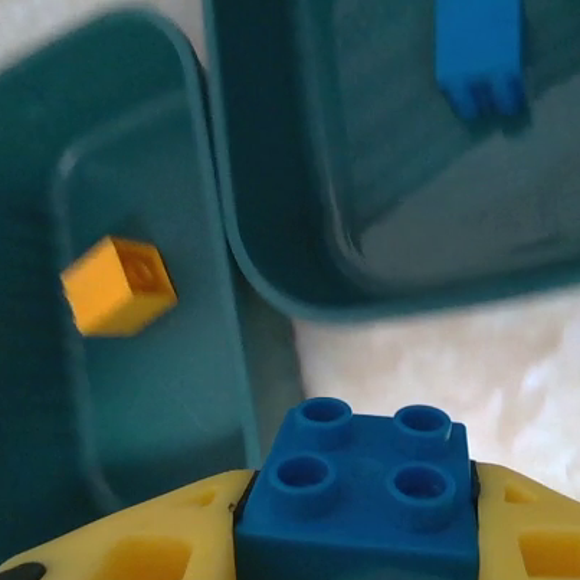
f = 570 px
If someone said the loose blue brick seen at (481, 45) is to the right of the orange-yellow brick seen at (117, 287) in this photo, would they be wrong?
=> no
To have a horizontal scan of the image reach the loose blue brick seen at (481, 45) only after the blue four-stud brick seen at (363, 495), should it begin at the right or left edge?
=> left
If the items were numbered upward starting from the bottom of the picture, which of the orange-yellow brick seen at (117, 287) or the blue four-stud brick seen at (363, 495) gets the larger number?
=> the orange-yellow brick
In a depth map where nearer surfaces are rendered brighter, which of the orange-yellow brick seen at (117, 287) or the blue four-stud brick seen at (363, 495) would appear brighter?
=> the blue four-stud brick
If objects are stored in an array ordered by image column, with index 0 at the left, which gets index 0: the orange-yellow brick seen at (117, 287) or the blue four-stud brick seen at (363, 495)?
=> the orange-yellow brick
